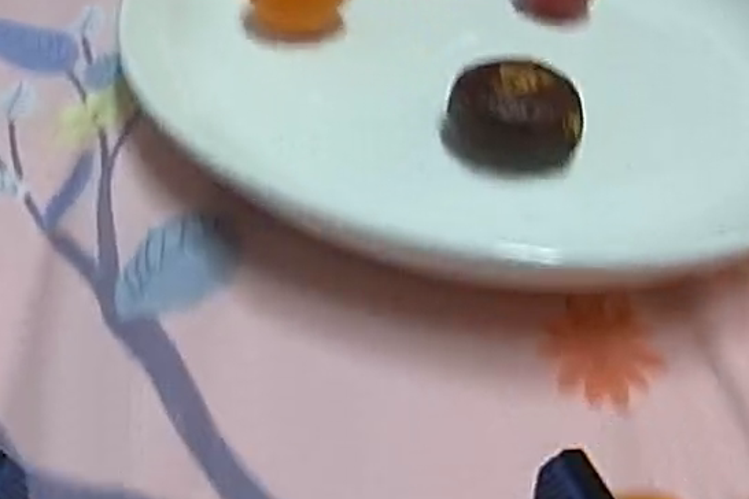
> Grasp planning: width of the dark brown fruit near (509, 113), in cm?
4.0
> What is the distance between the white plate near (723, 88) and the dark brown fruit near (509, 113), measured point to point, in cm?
10.8
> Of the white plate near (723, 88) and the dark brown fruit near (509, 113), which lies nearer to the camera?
dark brown fruit
